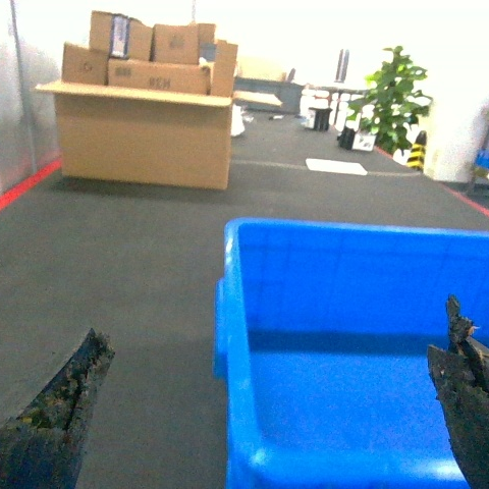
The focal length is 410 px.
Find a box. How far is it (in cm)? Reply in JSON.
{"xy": [131, 73], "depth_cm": 104.8}
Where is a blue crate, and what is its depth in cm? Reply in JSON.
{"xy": [330, 310], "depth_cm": 55.2}
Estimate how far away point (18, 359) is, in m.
0.50
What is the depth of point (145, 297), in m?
0.64
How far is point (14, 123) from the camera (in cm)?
103.1
